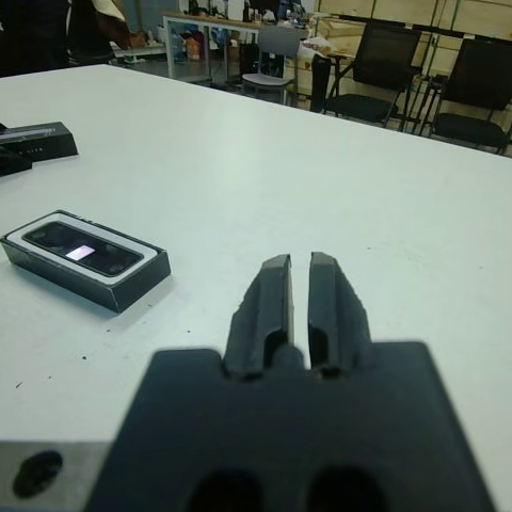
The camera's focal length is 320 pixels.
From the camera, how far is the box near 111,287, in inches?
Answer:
7.6 inches
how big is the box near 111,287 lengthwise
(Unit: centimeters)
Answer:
11.0 centimeters
